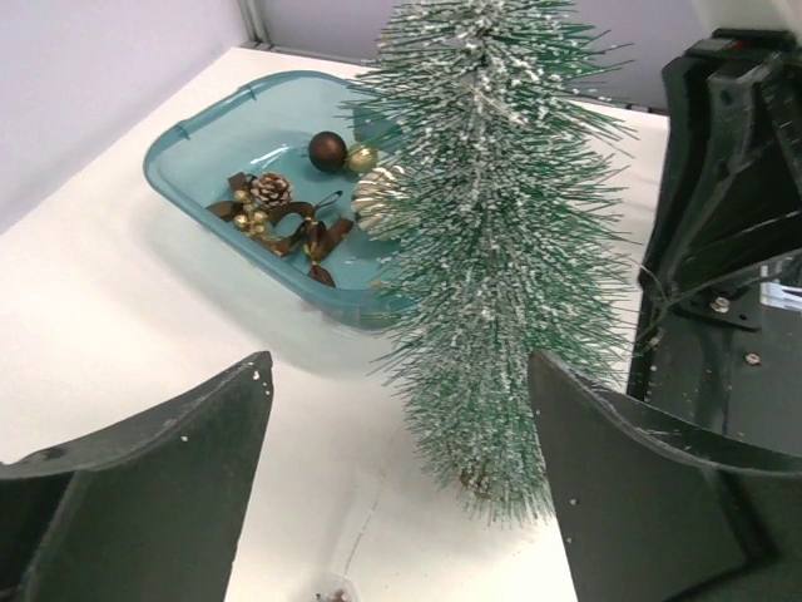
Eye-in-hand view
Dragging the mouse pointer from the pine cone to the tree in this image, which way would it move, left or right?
right
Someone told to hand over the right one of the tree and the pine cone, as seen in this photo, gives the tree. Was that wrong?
no
